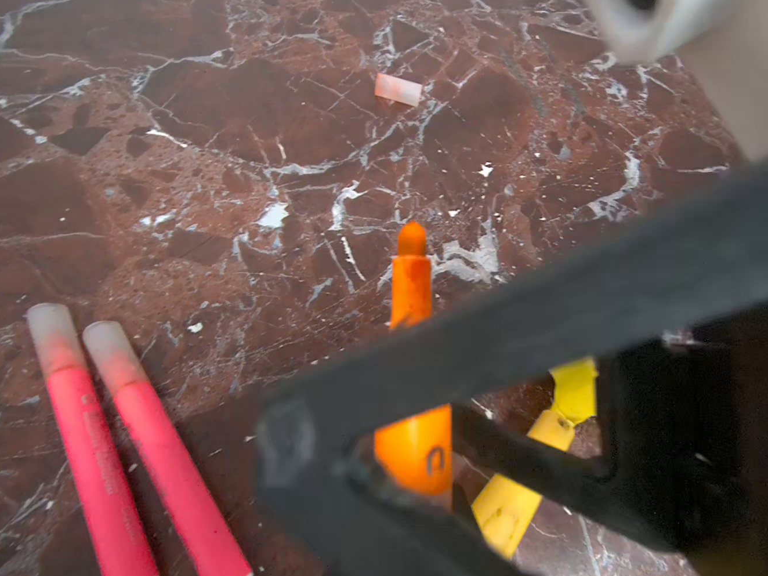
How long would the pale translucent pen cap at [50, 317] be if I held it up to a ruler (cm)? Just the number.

3.3

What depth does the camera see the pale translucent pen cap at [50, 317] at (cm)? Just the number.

18.5

